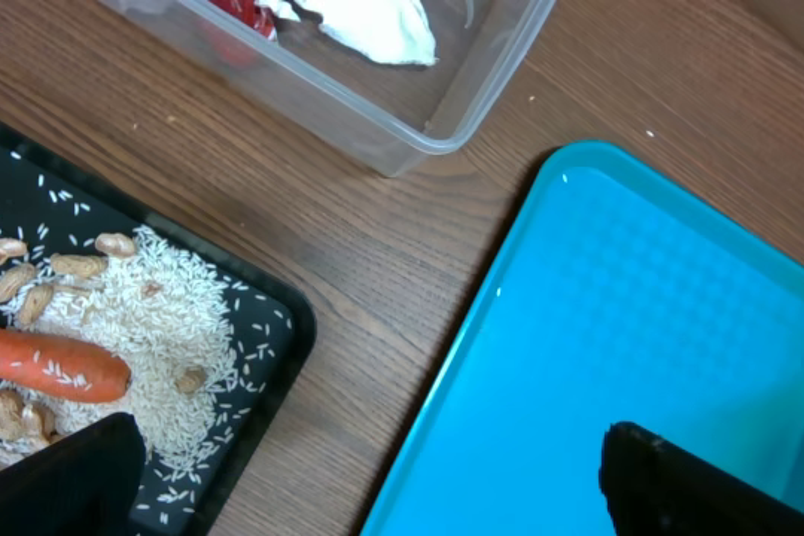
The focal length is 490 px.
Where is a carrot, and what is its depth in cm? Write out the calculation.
Pixel: (23, 358)
Opposite edges: (5, 379), (16, 332)
Span in pixels = √((16 − 5)² + (379 − 332)²) = 48 px
Actual span ≈ 2.4 cm
Distance from the camera = focal length × actual span / span in pixels = 490 × 2.4 / 48 = 24.5 cm
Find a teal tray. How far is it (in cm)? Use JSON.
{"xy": [648, 320], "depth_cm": 35.1}
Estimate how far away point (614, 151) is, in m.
0.342
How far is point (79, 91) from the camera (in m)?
0.287
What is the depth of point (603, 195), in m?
0.351
